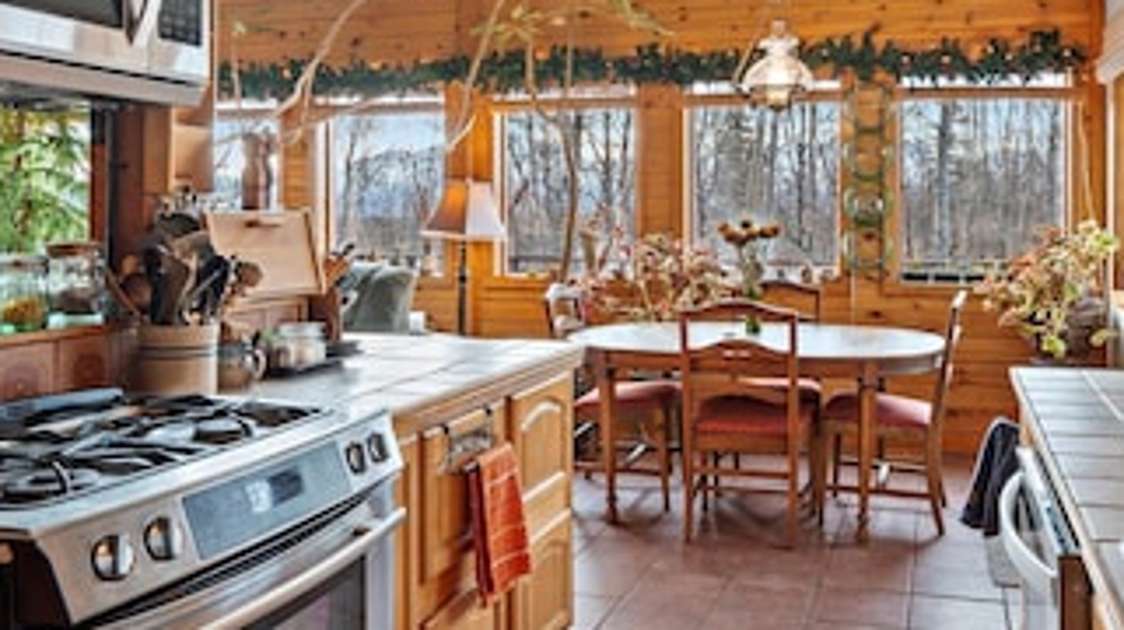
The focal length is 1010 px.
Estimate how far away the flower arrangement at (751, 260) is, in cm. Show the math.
Opposite edges: (750, 218), (751, 299)
True size ≈ 37.4 cm
Size in pixels = √((751 − 750)² + (299 − 218)²) = 81 px
Depth = focal length × true size / size in pixels = 1010 × 37.4 / 81 = 466.3 cm
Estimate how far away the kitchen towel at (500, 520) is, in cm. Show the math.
Opposite edges: (491, 448), (507, 593)
True size ≈ 32.3 cm
Size in pixels = √((507 − 491)² + (593 − 448)²) = 146 px
Depth = focal length × true size / size in pixels = 1010 × 32.3 / 146 = 223.4 cm
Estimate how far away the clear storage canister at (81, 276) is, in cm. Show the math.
Opposite edges: (77, 241), (77, 321)
True size ≈ 15.6 cm
Size in pixels = 321 − 241 = 80 px
Depth = focal length × true size / size in pixels = 1010 × 15.6 / 80 = 196.9 cm
